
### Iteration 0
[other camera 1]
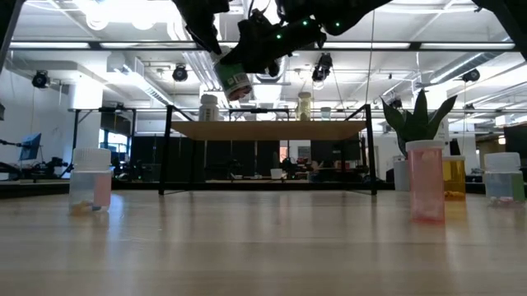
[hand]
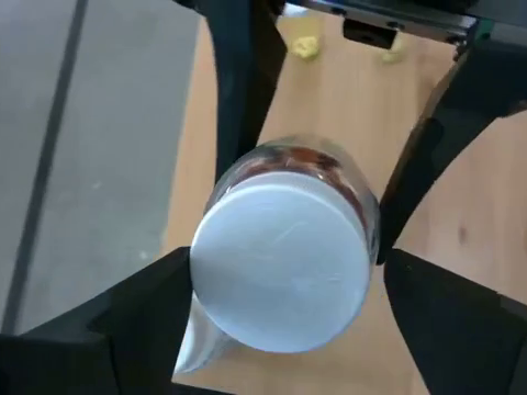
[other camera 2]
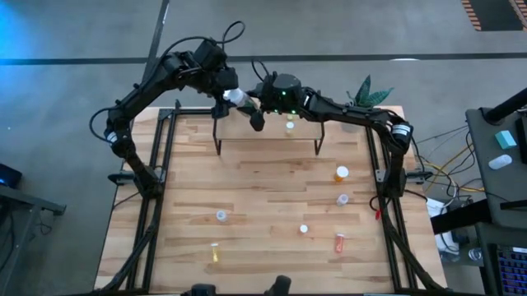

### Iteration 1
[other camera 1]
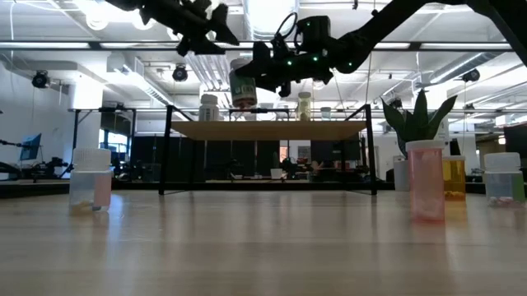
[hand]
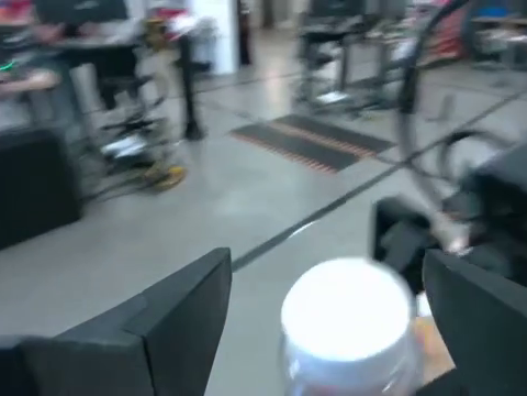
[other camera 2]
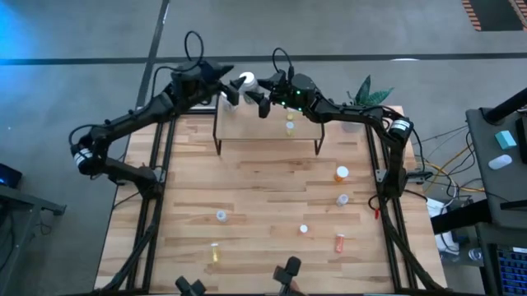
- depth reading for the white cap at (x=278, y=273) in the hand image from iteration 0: 9.3 centimetres
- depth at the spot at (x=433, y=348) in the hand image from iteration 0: 8.1 centimetres
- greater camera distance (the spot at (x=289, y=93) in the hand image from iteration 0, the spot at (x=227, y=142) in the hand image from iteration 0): the spot at (x=289, y=93) in the hand image from iteration 0
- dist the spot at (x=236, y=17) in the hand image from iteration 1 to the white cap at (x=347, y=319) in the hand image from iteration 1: 605.6 centimetres
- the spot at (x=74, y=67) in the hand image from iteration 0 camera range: 161.2 centimetres
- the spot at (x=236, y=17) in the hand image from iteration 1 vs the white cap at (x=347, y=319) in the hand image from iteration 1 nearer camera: the white cap at (x=347, y=319) in the hand image from iteration 1
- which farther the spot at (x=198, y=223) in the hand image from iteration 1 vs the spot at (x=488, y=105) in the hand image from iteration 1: the spot at (x=488, y=105) in the hand image from iteration 1
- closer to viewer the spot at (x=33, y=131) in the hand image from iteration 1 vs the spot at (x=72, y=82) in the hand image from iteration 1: the spot at (x=33, y=131) in the hand image from iteration 1
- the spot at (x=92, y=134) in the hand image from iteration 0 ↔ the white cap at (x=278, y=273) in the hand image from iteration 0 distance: 161.9 centimetres
